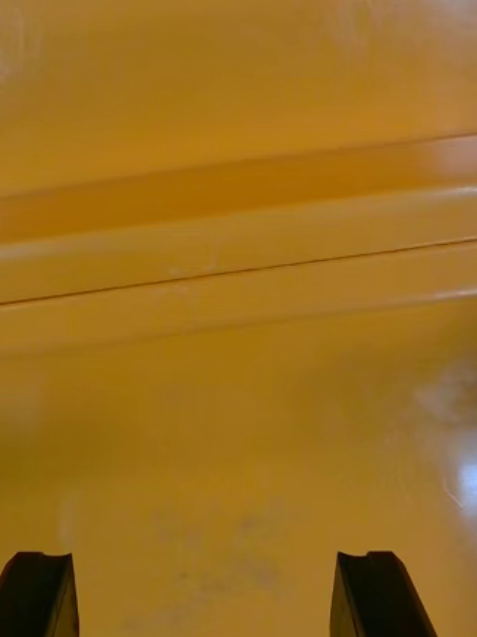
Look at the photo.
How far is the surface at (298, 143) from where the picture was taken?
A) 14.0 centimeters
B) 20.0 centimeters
B
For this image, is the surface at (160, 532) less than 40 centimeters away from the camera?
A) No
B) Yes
B
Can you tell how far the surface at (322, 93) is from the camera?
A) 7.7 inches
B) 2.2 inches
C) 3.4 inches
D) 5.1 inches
A
